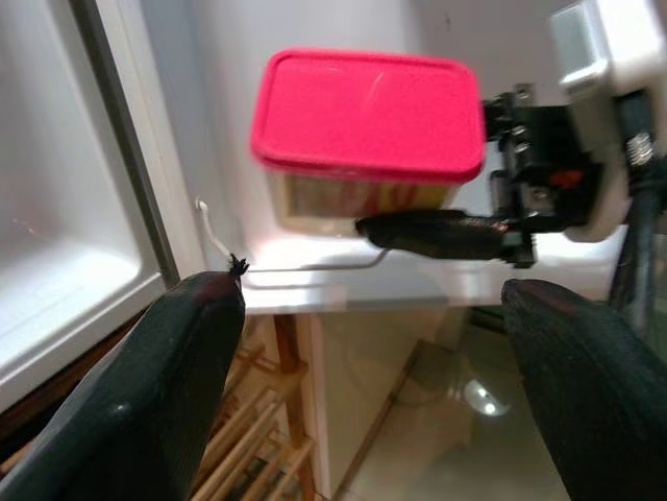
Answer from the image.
1. The container @ (x=367, y=116) or point (x=121, y=74): which one is farther away from the camera?
That's point (x=121, y=74).
2. In terms of distance from the camera, does point (x=410, y=402) exceed point (x=39, y=195)? Write 1 for yes and 0 for no.
1
3. So how far is point (x=39, y=195) from the container @ (x=367, y=116)?
About 35.1 cm apart.
4. Work out whether point (x=581, y=183) or point (x=218, y=361) is the more distant one.
Point (x=581, y=183) is farther.
5. For point (x=601, y=376) and point (x=410, y=162), which is farther from the camera?
Point (x=410, y=162) is deeper.
